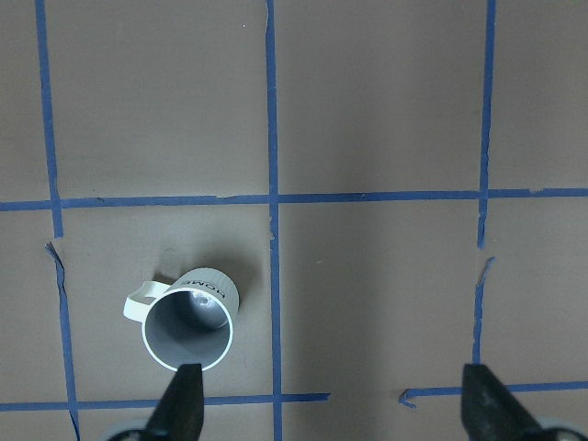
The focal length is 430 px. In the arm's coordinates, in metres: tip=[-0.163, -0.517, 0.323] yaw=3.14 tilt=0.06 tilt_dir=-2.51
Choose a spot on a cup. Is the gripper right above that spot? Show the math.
Cup: at (191, 322)
Going straight down, the gripper lands at: (295, 250)
Gap right in the image ≈ -0.122 m
Gap up in the image ≈ -0.081 m
Image right, in the arm's axes = (cos(yaw), sin(yaw)) = (cos(3.14), sin(3.14)) = (-1.000, 0.002)
Image up, in the arm's axes = (-sin(yaw), cos(yaw)) = (-0.002, -1.000)
Move = gap right × image right + gap up × image up = -0.122 × (-1.000, 0.002) + (-0.081) × (-0.002, -1.000) = (0.122, 0.081) m
New position = tip + move = (-0.163, -0.517) + (0.122, 0.081) = (-0.041, -0.436) m
Length of the move = √(0.122² + 0.081²) = 0.146 m
Lined up (within 0.02 m)? 0.146 ≥ 0.02, so no
